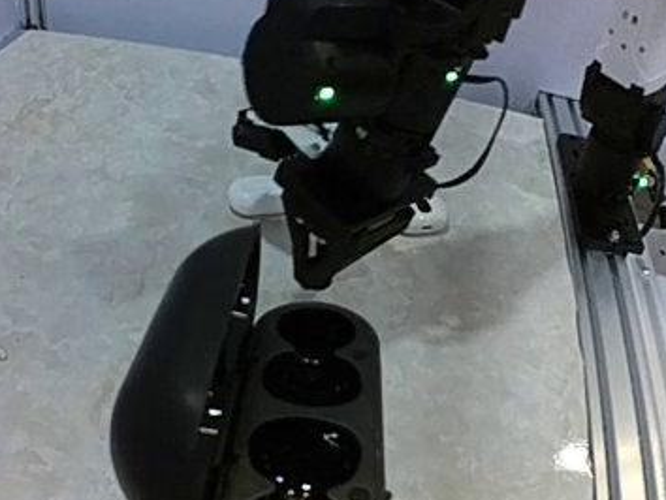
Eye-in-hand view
How far from the camera would you say the black charging case at (305, 455) is? Use a full sentence.
Along the camera's viewing axis, the black charging case at (305, 455) is 9 cm out.

How far from the camera would you say point (589, 369) is? Use a full sentence.
Along the camera's viewing axis, point (589, 369) is 46 cm out.

How far from the camera would you say point (206, 378) is? Use a full sentence.
Along the camera's viewing axis, point (206, 378) is 8 cm out.

How far from the camera would you say point (463, 328) is? Use a full sentence.
Along the camera's viewing axis, point (463, 328) is 48 cm out.

How far from the camera would you say point (44, 218) is? Use a full sentence.
Along the camera's viewing axis, point (44, 218) is 51 cm out.

How far from the camera would you say point (533, 346) is? Use a full sentence.
Along the camera's viewing axis, point (533, 346) is 47 cm out.

Tell me how far into the scene point (190, 34) sits, measured from the camera. Use a full sentence.
Point (190, 34) has a depth from the camera of 83 cm.

